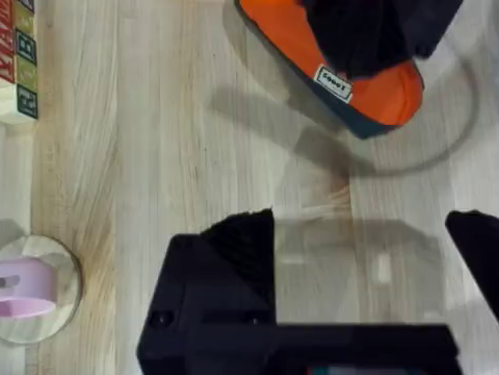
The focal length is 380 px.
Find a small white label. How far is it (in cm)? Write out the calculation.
Pixel: (331, 81)
Opposite edges: (316, 71), (352, 95)
Size in pixels = √((352 − 316)² + (95 − 71)²) = 43 px
True size ≈ 3.8 cm
Depth = focal length × true size / size in pixels = 380 × 3.8 / 43 = 33.6 cm
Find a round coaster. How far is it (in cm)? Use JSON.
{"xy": [19, 331], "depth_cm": 35.9}
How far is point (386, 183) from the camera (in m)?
0.350
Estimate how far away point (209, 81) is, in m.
0.381
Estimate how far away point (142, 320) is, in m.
0.356
